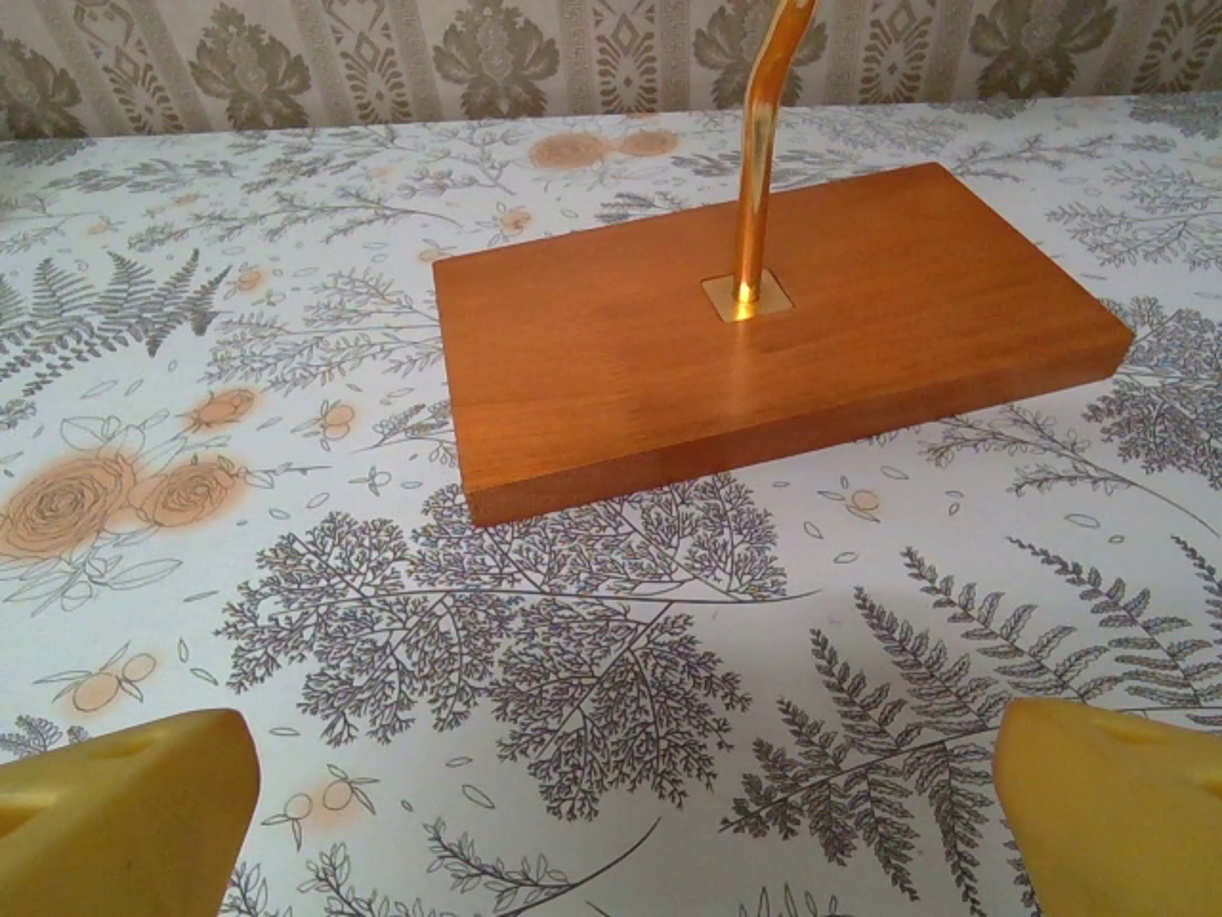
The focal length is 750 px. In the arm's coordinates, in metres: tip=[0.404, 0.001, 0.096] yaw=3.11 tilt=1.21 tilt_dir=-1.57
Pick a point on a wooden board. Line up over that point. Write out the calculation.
Wooden board: pixel (600, 377)
Spot straight below the gripper: (653, 907)
Error right in the image ≈ -0.010 m
Error up in the image ≈ 0.143 m
Image right, in the arm's axes = (cos(yaw), sin(yaw)) = (cos(3.11), sin(3.11)) = (-1.000, 0.032)
Image up, in the arm's axes = (-sin(yaw), cos(yaw)) = (-0.032, -1.000)
Move = error right × image right + error up × image up = -0.010 × (-1.000, 0.032) + 0.143 × (-0.032, -1.000) = (0.005, -0.143) m
Goal = tip + move = (0.404, 0.001) + (0.005, -0.143) = (0.409, -0.142) m
Distance to move = √(0.005² + (-0.143)²) = 0.143 m
Lined up to begin with (within 0.02 m)? 0.143 ≥ 0.02, so no
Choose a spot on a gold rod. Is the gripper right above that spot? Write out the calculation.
Gold rod: pixel (770, 100)
Spot straight below the gripper: (653, 907)
Error right in the image ≈ 0.044 m
Error up in the image ≈ 0.168 m
Image right, in the arm's axes = (cos(yaw), sin(yaw)) = (cos(3.11), sin(3.11)) = (-1.000, 0.032)
Image up, in the arm's axes = (-sin(yaw), cos(yaw)) = (-0.032, -1.000)
Move = error right × image right + error up × image up = 0.044 × (-1.000, 0.032) + 0.168 × (-0.032, -1.000) = (-0.049, -0.167) m
Goal = tip + move = (0.404, 0.001) + (-0.049, -0.167) = (0.355, -0.166) m
Distance to move = √((-0.049)² + (-0.167)²) = 0.174 m
Lined up (within 0.02 m)? 0.174 ≥ 0.02, so no
